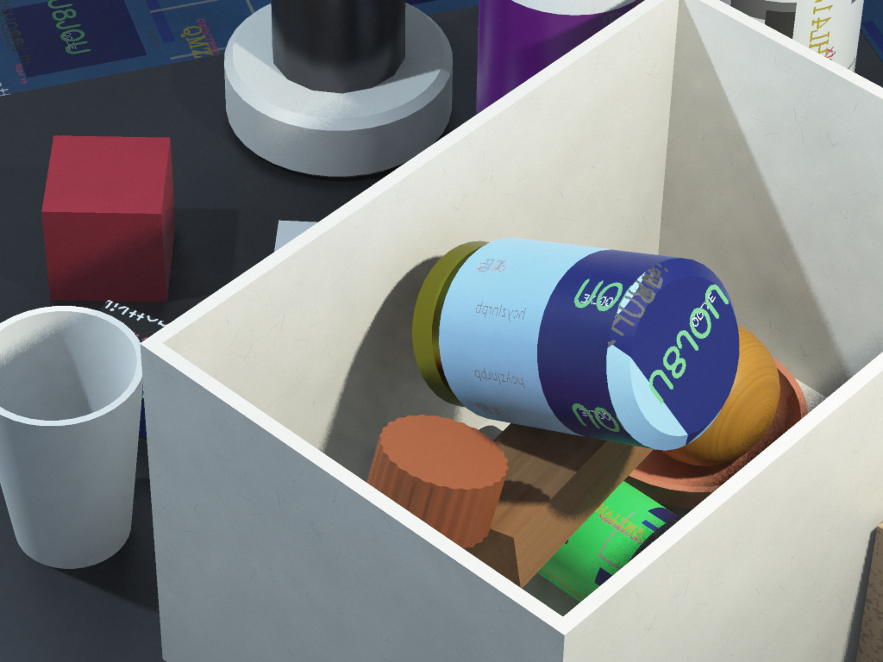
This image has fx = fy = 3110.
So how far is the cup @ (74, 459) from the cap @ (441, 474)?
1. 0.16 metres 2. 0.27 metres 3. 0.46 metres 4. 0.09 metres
1. 0.16 metres
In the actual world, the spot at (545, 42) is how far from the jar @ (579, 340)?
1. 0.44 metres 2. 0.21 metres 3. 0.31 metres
2. 0.21 metres
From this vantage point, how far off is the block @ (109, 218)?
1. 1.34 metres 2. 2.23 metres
1. 1.34 metres
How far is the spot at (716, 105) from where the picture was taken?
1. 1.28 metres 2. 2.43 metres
1. 1.28 metres
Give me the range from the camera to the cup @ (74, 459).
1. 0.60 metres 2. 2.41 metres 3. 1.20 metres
3. 1.20 metres
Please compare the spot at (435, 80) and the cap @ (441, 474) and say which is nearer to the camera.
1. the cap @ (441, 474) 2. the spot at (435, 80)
1. the cap @ (441, 474)
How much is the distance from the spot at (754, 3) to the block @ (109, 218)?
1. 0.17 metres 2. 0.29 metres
2. 0.29 metres
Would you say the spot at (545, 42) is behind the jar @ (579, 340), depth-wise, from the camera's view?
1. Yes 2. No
1. Yes
